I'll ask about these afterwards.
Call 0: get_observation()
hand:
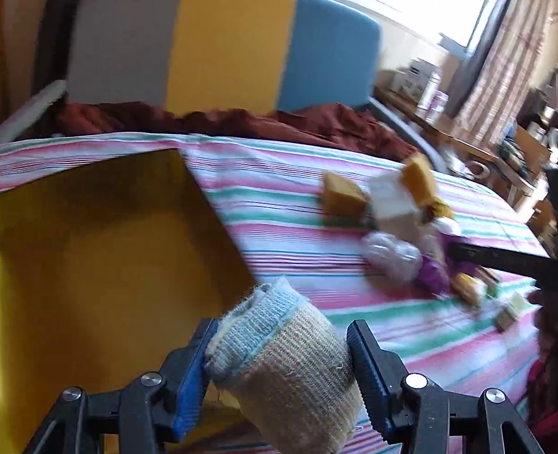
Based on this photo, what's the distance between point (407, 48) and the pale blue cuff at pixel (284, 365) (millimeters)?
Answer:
1630
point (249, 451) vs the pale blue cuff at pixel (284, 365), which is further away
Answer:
point (249, 451)
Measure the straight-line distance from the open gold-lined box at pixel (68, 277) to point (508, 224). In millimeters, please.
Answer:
877
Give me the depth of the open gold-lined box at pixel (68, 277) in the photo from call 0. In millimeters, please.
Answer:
206
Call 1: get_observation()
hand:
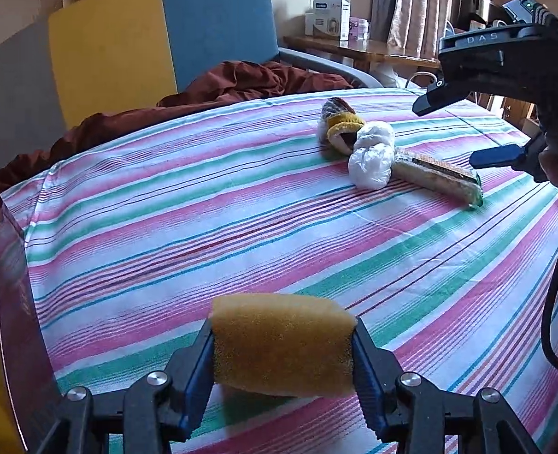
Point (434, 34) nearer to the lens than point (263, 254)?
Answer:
No.
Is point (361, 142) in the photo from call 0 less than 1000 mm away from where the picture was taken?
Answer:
Yes.
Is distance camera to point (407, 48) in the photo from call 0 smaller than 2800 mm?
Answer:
Yes.
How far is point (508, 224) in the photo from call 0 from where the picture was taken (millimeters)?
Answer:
564
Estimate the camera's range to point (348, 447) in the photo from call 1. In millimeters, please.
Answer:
99
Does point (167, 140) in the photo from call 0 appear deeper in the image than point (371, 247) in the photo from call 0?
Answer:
Yes.
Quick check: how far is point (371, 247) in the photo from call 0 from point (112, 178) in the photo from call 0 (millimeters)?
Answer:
303
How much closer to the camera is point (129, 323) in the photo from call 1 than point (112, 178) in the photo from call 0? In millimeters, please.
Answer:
126
